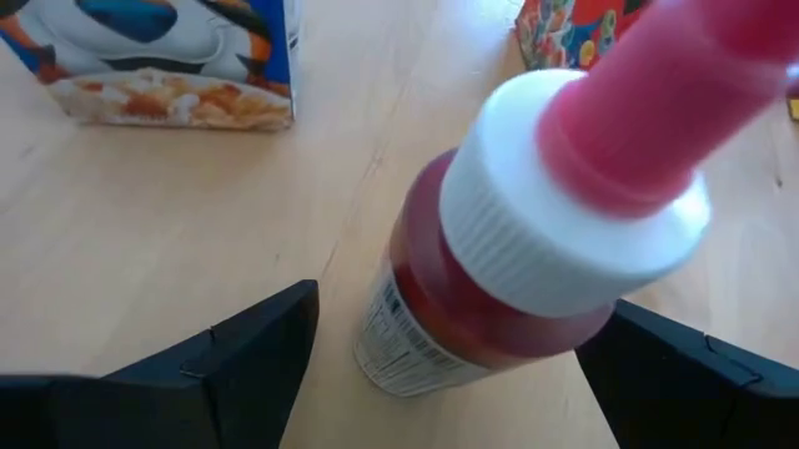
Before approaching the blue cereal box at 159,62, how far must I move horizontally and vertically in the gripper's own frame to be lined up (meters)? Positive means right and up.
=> (-0.081, 0.061)
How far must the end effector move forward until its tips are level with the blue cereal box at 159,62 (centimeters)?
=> 2.9
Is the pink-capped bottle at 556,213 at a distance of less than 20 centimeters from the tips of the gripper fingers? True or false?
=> True.
